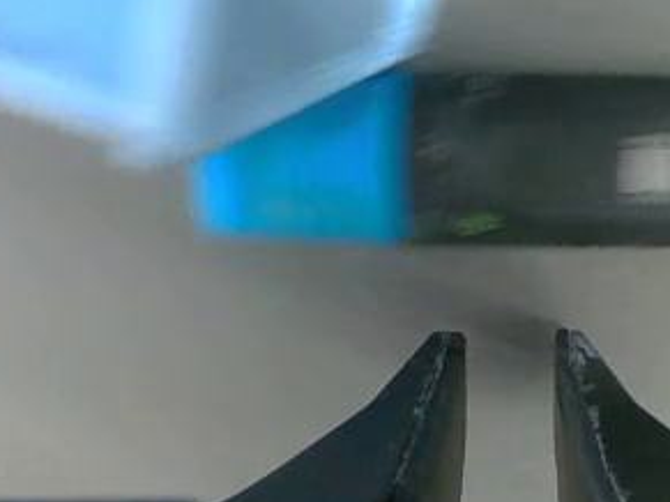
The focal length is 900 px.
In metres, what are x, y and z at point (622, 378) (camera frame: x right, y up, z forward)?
(0.049, -0.022, 0.148)

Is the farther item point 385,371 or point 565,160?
point 385,371

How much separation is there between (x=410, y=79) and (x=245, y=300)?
0.180 ft

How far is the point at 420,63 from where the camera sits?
0.14 meters

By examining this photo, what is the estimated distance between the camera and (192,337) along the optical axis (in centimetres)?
17.3

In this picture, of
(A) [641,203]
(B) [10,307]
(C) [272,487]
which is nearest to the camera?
(C) [272,487]

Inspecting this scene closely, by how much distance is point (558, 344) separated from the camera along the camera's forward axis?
13.9 centimetres

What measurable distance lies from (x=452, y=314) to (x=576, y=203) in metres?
0.03

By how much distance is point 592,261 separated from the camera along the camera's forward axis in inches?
5.67

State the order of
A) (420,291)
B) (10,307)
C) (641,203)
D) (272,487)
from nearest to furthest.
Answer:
(272,487) < (641,203) < (420,291) < (10,307)

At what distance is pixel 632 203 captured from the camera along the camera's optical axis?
0.421 feet

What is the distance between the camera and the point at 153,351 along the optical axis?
176 mm

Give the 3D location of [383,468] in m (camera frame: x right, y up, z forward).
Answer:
(0.005, -0.022, 0.090)

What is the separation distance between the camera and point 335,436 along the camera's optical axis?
101mm

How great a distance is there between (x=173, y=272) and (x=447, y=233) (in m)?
0.06

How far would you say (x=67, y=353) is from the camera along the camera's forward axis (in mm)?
183

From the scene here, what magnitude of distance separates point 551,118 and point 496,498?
2.86 inches

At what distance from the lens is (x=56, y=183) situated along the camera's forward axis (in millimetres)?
173

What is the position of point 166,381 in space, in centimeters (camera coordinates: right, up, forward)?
(-3.1, -2.4, 17.7)

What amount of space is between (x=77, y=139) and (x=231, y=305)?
1.57 inches

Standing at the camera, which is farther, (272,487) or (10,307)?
(10,307)

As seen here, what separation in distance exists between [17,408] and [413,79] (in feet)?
0.35

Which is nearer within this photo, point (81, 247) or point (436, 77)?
point (436, 77)
